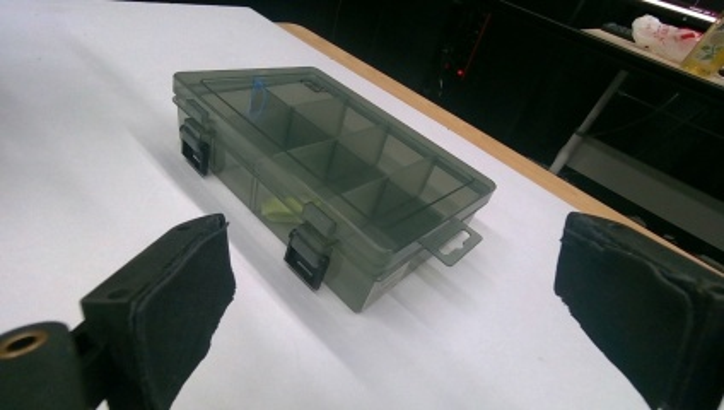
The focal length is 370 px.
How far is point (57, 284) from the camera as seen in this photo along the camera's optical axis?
171mm

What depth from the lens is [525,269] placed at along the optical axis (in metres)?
0.27

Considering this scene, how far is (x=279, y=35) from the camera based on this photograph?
0.53 metres

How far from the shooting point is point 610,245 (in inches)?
2.93

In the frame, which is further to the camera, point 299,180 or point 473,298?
point 473,298

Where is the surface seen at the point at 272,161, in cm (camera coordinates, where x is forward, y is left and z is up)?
(20.3, 4.9, 2.4)

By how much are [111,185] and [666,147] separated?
74.88 inches

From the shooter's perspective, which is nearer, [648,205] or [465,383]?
[465,383]

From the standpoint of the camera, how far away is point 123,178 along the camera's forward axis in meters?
0.23

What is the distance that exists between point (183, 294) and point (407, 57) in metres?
1.62

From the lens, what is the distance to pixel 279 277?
0.682ft

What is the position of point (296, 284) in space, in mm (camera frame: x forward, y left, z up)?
(207, 36, -44)

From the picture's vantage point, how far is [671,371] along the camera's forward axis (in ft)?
0.20

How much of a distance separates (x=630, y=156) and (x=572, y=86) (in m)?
0.37

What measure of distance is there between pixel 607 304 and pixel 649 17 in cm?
133.8

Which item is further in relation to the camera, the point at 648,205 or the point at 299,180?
the point at 648,205

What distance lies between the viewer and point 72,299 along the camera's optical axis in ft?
0.55
